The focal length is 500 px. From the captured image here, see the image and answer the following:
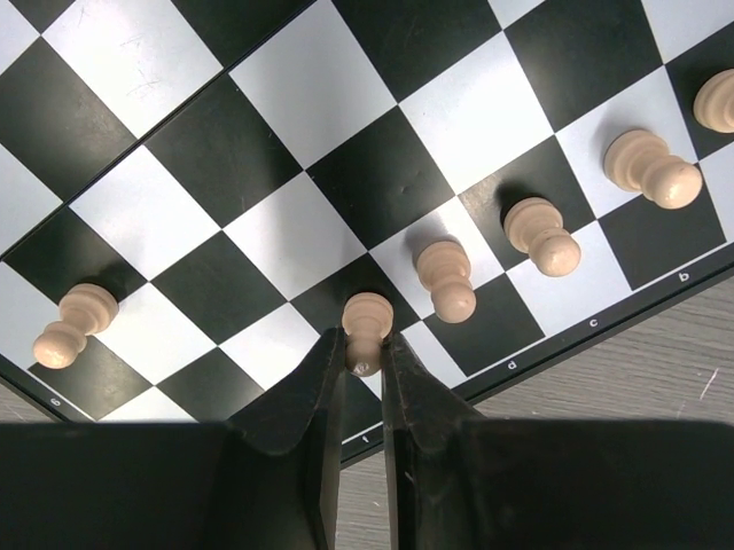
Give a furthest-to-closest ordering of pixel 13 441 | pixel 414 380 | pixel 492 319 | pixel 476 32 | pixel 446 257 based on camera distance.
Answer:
pixel 492 319 > pixel 446 257 > pixel 476 32 > pixel 414 380 > pixel 13 441

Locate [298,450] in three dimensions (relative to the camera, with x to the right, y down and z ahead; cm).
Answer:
(-0.8, 2.1, 6.0)

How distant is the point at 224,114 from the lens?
13.3 centimetres

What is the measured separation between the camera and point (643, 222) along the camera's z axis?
151 mm

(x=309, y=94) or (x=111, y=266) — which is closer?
(x=309, y=94)

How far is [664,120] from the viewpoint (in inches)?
5.35

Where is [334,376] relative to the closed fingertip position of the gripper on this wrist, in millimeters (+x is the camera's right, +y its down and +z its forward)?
(-5, 2, -42)

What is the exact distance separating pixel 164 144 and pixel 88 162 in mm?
23

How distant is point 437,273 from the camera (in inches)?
5.64

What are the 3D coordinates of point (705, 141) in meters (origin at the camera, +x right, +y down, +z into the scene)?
(0.096, -0.038, 0.139)

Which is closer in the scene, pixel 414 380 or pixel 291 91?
pixel 414 380

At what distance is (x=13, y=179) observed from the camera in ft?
0.461

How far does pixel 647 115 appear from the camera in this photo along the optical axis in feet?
0.443

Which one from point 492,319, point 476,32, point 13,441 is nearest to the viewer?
point 13,441

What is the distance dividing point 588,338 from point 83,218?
0.168m

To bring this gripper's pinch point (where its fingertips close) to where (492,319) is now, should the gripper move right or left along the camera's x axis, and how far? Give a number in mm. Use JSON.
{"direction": "right", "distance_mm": 44}

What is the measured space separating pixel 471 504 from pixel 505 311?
0.136 metres

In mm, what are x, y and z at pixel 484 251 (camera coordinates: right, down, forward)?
(37, -7, 155)

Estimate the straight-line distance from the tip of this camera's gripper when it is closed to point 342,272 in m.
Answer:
0.023

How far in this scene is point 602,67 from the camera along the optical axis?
12.9 cm

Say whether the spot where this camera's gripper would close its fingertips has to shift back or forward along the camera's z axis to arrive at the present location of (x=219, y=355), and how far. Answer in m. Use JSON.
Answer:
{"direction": "forward", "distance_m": 0.024}

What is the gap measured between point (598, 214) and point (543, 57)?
50 mm

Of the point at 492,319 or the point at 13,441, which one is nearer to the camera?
the point at 13,441

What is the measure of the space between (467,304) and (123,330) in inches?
4.53

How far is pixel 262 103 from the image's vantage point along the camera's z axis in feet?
0.432

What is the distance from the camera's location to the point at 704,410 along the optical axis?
214 millimetres

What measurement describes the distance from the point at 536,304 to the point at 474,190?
0.154 feet
